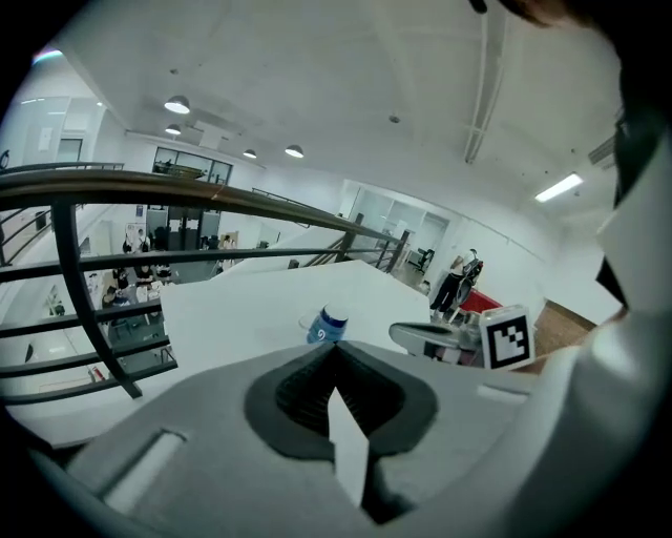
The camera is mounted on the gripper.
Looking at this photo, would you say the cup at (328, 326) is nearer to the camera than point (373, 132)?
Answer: yep
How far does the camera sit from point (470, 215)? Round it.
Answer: 296 cm
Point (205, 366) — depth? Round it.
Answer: 19 cm
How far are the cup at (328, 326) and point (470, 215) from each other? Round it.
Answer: 433 cm
